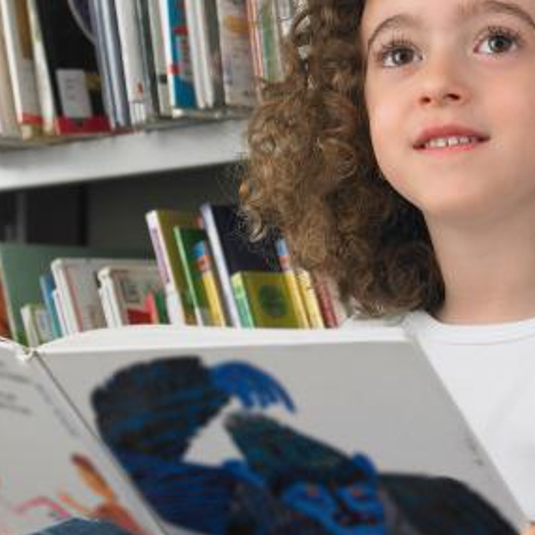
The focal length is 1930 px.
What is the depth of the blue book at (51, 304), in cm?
165.2
